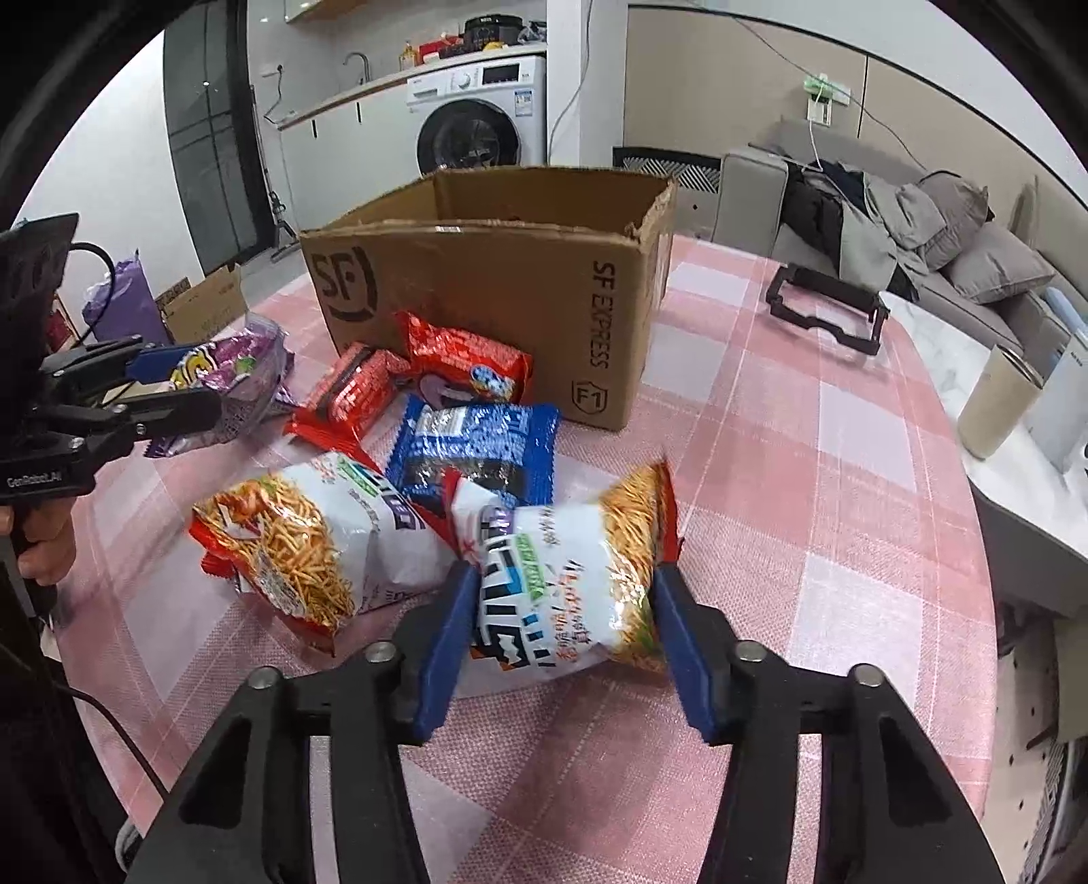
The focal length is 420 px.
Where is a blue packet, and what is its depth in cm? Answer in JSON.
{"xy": [477, 443], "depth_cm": 16.9}
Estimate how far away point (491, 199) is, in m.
0.275
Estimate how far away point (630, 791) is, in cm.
10.5
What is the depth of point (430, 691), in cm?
6.9
